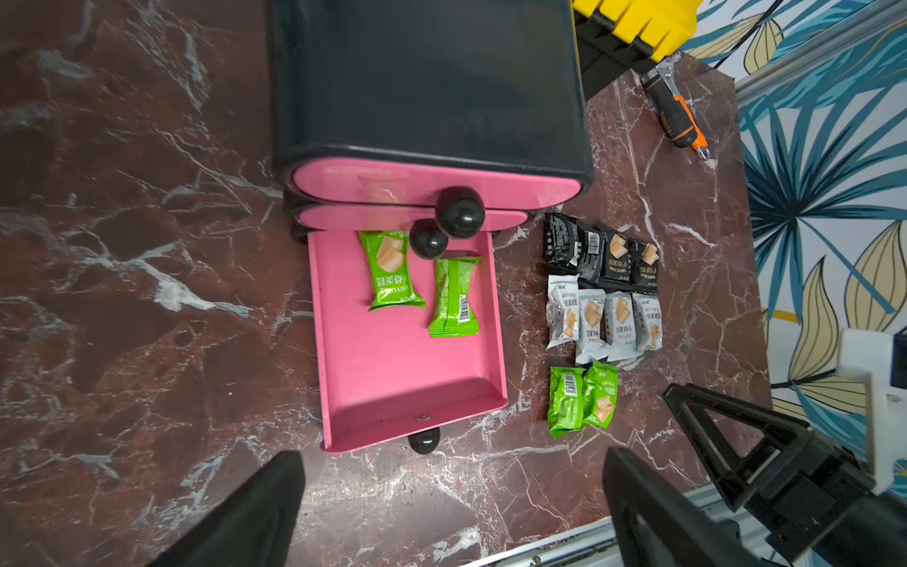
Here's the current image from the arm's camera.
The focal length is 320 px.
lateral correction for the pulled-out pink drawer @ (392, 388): left
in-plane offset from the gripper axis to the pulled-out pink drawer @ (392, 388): left: 2 in / down: 5 in
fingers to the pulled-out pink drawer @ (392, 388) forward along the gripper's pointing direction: 7 in
